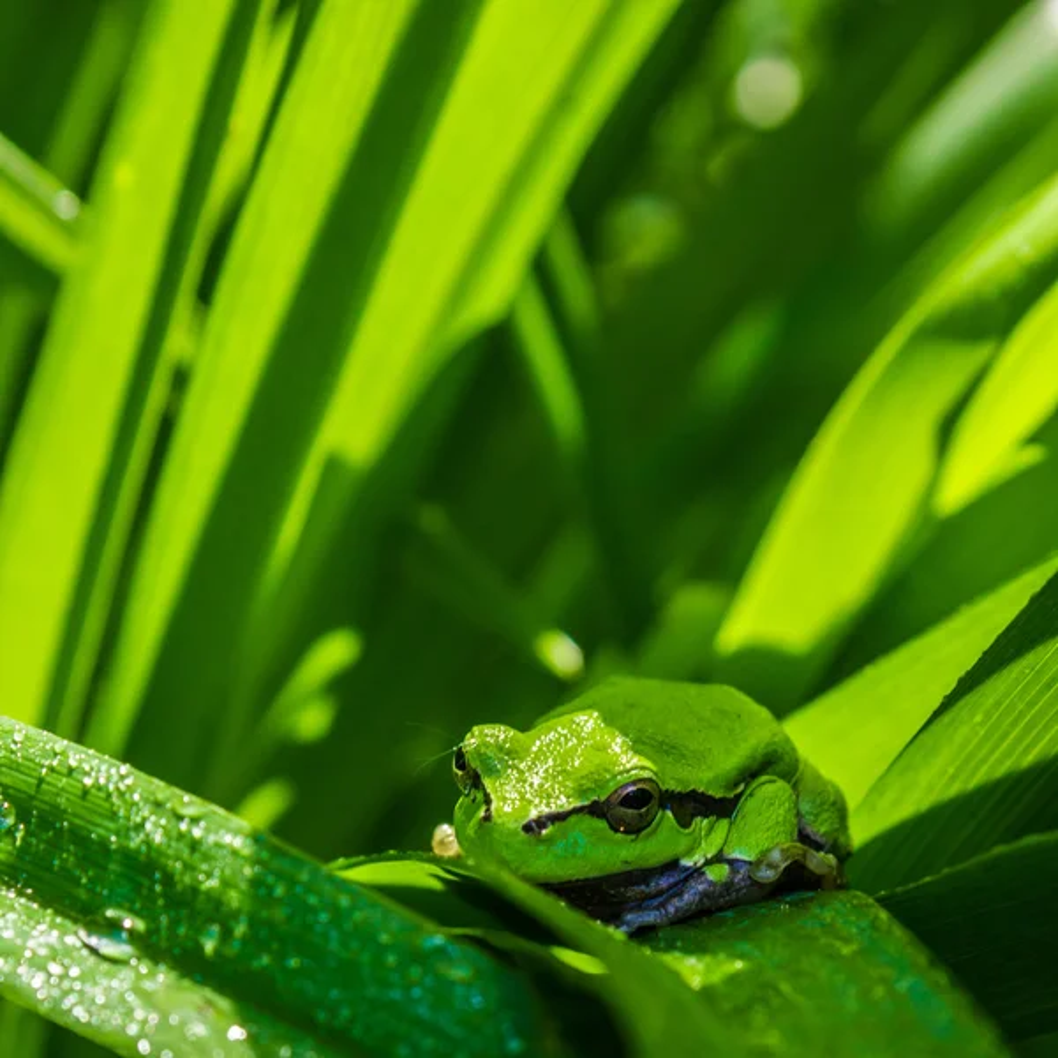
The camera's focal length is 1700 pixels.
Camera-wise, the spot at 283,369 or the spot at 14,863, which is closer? spot at 14,863
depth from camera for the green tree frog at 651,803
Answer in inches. 5.5
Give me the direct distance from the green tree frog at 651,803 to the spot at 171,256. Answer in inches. 2.5
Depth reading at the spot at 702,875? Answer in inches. 5.7
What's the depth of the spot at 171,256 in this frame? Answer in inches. 5.8
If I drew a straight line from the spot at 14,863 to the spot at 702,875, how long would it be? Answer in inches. 2.3
